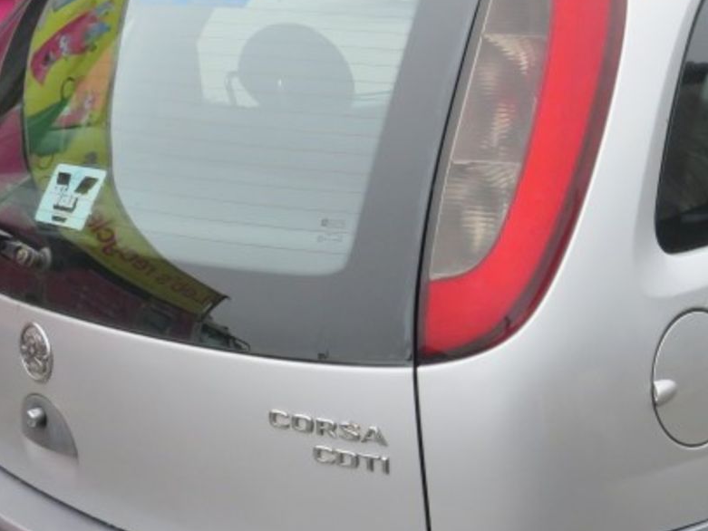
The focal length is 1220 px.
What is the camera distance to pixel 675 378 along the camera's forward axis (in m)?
1.55

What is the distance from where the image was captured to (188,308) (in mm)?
1729

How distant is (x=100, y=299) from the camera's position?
185cm

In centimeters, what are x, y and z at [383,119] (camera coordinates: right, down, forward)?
(4, -19, 164)

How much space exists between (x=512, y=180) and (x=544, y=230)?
0.08m

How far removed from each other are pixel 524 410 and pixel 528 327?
0.10 meters

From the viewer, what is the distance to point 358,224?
5.24ft

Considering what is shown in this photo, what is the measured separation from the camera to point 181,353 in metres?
1.72

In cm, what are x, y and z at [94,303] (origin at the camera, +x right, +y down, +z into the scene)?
(-37, 6, 186)

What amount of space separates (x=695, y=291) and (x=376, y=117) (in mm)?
481

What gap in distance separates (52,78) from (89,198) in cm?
37

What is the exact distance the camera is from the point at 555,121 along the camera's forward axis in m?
1.52

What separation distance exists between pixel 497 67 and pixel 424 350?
1.23ft

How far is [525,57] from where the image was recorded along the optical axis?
1562 mm

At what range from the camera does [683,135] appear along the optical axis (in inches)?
64.7

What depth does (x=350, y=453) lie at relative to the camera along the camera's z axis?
155 cm

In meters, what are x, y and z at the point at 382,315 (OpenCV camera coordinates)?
(0.04, 0.06, 1.53)
